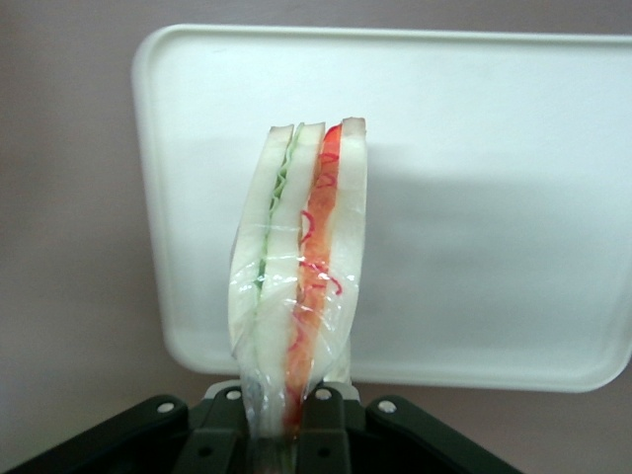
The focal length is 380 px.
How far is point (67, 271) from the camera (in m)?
0.318
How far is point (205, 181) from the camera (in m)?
0.283
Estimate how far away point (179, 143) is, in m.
0.275
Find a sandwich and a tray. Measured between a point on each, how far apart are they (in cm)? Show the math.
Sandwich: pixel (299, 267), depth ≈ 12.9 cm
Tray: pixel (494, 197), depth ≈ 27.7 cm
Offset across the image ≈ 14.0 cm
Depth offset = 27.7 - 12.9 = 14.8 cm
Straight-line distance = √(offset across the image² + depth offset²) = √(14.0² + 14.8²) = 20.4 cm
